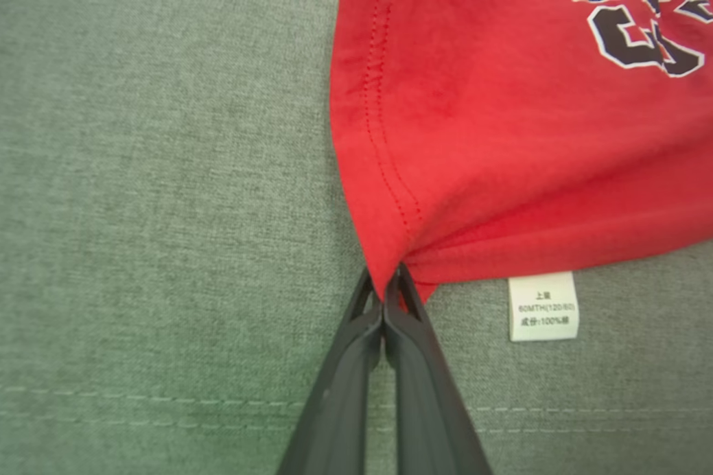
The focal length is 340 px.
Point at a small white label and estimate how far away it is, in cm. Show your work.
Position in the image: (545, 309)
Endpoints: (543, 275), (545, 340)
Span in pixels = √((545 - 543)² + (340 - 275)²) = 65 px
Physical span ≈ 2.2 cm
Depth = focal length · physical span / span in pixels = 340 · 2.2 / 65 = 11.5 cm
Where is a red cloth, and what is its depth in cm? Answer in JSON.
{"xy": [560, 139], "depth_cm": 12.7}
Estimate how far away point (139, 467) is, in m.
0.083
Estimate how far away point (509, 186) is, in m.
0.115
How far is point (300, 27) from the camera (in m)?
0.133
